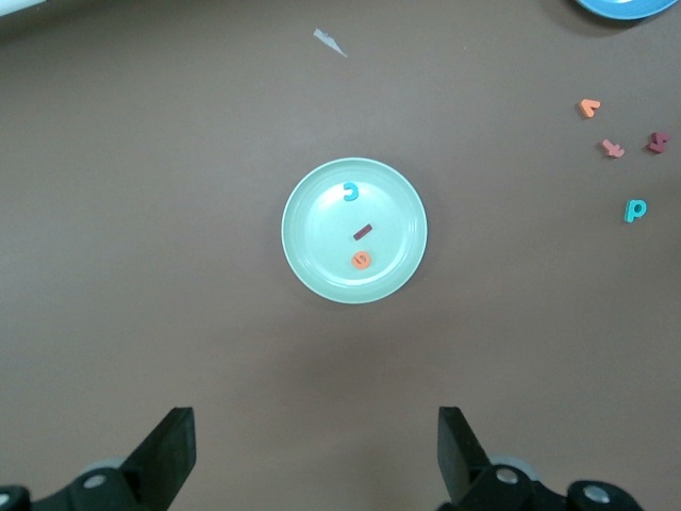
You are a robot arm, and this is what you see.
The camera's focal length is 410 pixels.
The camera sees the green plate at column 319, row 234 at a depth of 57.6 centimeters.
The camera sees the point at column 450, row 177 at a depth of 57.3 centimeters.
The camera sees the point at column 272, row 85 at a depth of 55.7 centimeters.
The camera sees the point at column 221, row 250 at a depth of 58.6 centimeters.
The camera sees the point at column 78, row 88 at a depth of 55.8 centimeters.
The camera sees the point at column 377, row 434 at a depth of 62.0 centimeters.
